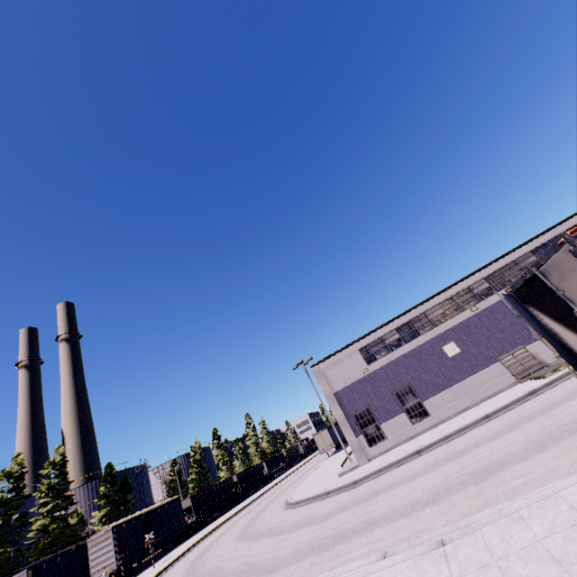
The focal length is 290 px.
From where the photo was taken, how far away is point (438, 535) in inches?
256

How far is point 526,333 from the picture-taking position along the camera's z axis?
20.3 metres

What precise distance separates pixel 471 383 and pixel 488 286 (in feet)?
24.8

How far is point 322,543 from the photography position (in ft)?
35.6

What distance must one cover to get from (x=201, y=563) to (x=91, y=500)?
4145 cm

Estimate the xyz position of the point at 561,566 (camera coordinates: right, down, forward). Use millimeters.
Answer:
(3851, 3928, 4074)

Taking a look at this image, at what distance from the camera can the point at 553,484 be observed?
19.9 feet

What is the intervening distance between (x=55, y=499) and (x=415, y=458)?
4255cm

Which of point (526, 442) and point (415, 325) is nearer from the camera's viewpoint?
point (526, 442)

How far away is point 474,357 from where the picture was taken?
68.3ft

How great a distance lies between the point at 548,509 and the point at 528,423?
8.08 metres

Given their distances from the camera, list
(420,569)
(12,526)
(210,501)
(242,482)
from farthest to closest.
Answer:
1. (242,482)
2. (210,501)
3. (12,526)
4. (420,569)

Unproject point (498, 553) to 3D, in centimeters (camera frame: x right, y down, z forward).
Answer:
(362, 458, 499)

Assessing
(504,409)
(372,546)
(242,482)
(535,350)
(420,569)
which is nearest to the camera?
(420,569)

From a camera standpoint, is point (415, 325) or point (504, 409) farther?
point (415, 325)

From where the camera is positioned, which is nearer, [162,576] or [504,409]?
[504,409]

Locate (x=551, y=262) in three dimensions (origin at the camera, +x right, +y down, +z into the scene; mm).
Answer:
(4348, -425, 4773)

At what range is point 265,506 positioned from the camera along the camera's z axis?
96.9ft

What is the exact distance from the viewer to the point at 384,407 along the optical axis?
70.8 ft

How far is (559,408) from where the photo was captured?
11438mm

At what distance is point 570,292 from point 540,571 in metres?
4.20

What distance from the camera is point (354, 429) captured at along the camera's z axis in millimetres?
21719

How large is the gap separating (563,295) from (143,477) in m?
69.2
